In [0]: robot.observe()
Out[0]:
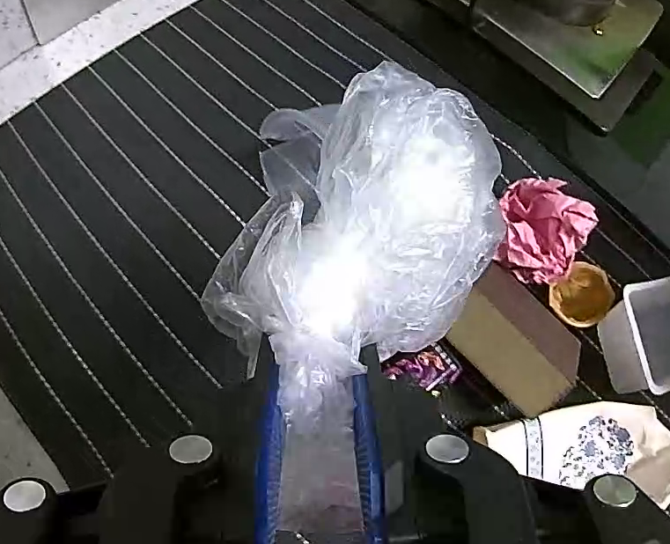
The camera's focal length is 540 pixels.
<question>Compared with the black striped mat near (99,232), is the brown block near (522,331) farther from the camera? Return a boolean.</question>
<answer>false</answer>
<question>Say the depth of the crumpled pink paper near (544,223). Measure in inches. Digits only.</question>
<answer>9.2</answer>
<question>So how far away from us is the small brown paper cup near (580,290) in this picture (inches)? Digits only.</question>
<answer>9.9</answer>
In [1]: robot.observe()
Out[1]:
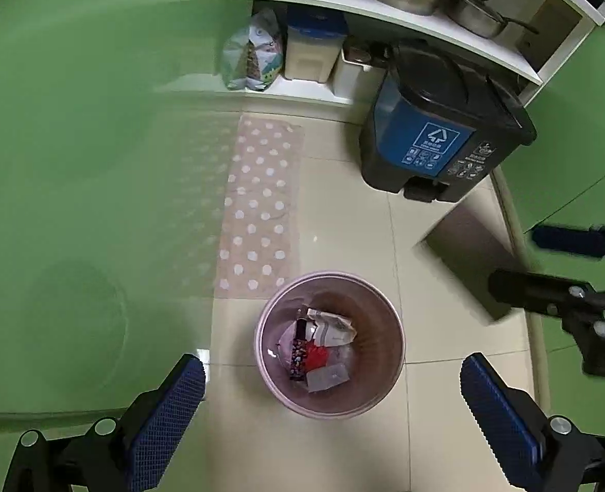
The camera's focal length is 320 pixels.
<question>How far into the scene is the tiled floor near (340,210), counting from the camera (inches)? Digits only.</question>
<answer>34.0</answer>
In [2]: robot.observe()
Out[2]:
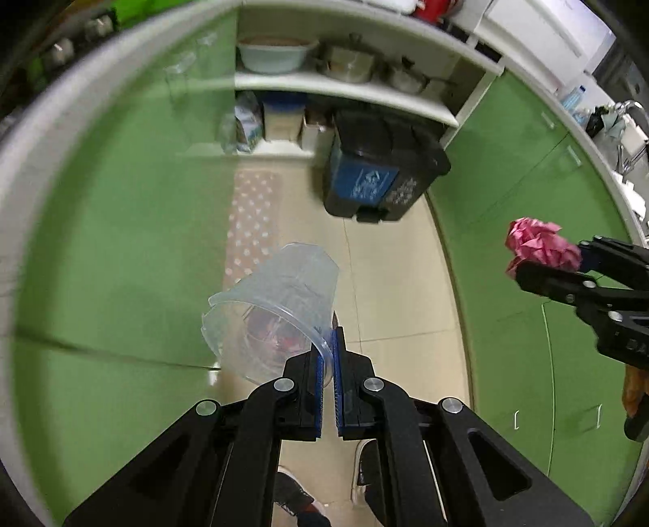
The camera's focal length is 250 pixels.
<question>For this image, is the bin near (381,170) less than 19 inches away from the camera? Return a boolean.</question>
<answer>false</answer>
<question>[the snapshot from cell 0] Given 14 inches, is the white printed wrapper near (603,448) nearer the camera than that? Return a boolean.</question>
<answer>true</answer>
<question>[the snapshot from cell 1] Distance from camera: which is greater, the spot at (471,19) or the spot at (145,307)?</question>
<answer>spot at (471,19)</answer>
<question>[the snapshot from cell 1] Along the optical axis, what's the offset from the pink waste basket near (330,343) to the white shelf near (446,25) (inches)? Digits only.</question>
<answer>4.7</answer>
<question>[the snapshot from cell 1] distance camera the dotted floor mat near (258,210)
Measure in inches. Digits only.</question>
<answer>32.4</answer>
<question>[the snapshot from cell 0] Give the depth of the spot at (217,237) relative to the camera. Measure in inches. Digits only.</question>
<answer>10.0</answer>
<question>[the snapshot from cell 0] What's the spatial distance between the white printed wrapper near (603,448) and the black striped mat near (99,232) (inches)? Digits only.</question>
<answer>10.2</answer>
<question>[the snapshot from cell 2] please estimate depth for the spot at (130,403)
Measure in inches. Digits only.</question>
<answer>6.3</answer>
